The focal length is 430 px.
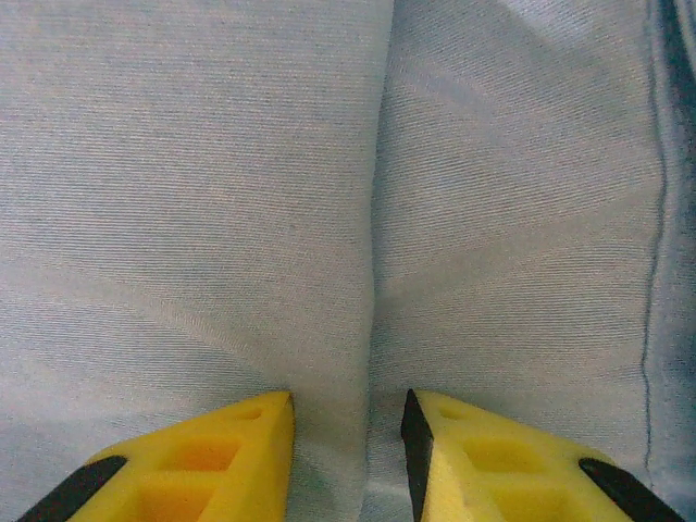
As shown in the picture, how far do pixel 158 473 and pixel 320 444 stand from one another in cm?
4.7

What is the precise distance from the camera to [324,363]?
0.090m

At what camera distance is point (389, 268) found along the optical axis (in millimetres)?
88

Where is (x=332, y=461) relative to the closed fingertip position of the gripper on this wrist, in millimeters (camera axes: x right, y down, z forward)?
(-5, 14, 8)

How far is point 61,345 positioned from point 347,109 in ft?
0.269

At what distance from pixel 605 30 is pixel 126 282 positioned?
104mm

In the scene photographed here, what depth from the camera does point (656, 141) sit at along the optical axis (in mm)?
79

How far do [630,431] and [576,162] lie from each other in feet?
0.201

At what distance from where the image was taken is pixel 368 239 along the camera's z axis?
84 mm

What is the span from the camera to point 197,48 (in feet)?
0.256

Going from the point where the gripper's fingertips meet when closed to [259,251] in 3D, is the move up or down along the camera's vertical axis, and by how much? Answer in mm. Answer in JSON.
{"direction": "up", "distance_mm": 35}

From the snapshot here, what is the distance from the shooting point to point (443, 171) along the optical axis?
0.272 ft

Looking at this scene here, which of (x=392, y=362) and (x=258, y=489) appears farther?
(x=392, y=362)

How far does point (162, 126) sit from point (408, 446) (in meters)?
0.083

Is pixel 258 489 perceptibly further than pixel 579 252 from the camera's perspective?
No

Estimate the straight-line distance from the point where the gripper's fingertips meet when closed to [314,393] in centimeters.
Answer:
0.9

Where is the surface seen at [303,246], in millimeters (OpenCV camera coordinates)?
(-8, -3, 84)

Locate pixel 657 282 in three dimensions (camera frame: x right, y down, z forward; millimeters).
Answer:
(62, 4, 85)

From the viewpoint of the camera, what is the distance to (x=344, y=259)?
84 mm

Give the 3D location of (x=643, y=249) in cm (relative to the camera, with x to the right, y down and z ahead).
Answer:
(5.9, -0.2, 8.4)

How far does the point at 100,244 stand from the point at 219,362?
0.035 m

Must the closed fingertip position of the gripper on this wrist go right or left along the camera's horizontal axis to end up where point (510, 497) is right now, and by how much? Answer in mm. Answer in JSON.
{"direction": "right", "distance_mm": 21}

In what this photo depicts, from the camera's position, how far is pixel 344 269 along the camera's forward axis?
85 mm

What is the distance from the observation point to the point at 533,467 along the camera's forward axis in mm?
66
